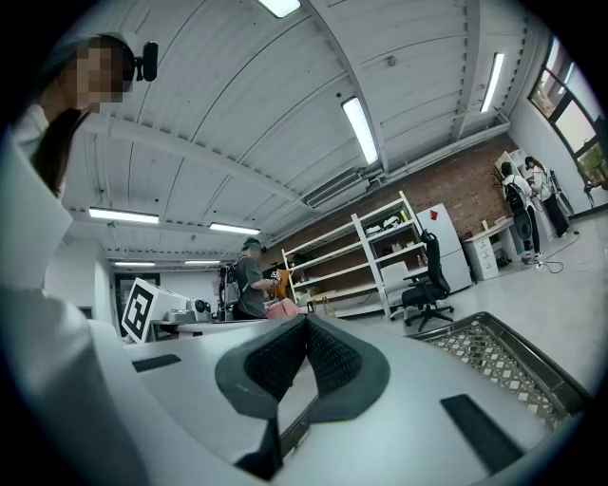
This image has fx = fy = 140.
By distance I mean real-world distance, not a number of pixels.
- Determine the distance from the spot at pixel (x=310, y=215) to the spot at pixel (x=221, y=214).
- Approx. 2.32 m
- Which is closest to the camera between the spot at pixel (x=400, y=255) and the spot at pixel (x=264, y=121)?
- The spot at pixel (x=264, y=121)
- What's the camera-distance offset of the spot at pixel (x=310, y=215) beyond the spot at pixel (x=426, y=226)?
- Approx. 2.05 m
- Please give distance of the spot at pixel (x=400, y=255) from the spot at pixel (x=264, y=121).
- Approx. 3.31 m
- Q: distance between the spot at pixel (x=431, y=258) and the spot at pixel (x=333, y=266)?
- Approx. 2.33 m
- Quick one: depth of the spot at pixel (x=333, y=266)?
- Approx. 3.57 m
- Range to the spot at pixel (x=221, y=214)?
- Approx. 2.97 m
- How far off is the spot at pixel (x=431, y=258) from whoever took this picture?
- Approx. 1.43 m
